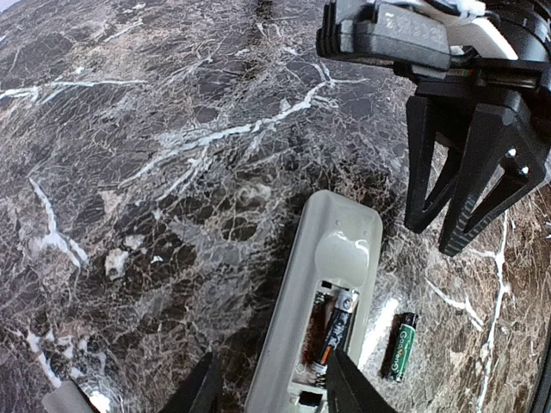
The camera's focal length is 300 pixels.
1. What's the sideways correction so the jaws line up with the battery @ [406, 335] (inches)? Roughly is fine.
3in to the right to line up with the battery @ [406, 335].
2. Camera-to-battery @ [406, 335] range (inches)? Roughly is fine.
6in or so.
